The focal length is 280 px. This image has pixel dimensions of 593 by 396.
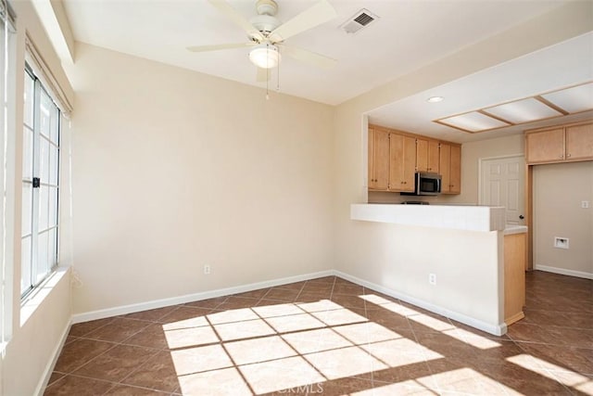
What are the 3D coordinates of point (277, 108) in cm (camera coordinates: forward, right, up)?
(404, -28, 131)

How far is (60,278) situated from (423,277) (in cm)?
359

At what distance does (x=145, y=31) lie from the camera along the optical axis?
2.60 meters

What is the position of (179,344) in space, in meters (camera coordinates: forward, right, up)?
(2.38, -1.01, -1.26)

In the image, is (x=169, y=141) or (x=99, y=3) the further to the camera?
(x=169, y=141)

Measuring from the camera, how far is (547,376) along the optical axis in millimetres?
1940

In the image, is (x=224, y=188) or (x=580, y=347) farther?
(x=224, y=188)

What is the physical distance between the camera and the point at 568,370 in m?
2.00

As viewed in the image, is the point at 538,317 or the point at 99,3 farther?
the point at 538,317

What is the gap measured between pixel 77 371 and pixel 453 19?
403cm

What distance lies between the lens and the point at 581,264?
4.47 m

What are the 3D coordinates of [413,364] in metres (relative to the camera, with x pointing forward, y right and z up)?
(2.09, 0.89, -1.25)

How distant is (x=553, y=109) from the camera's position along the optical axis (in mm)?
3844

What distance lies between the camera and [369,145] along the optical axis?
14.3 ft

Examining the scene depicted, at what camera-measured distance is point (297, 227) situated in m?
4.24

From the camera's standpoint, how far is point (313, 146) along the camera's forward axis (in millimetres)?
4410

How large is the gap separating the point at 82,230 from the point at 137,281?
76 centimetres

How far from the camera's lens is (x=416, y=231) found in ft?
11.0

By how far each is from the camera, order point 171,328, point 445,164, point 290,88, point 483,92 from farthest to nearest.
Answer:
point 445,164 → point 290,88 → point 483,92 → point 171,328

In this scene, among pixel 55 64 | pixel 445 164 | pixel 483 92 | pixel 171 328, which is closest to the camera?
pixel 55 64

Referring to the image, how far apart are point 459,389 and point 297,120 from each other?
3599mm

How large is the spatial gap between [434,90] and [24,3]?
3.45 metres

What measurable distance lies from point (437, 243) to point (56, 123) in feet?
13.3
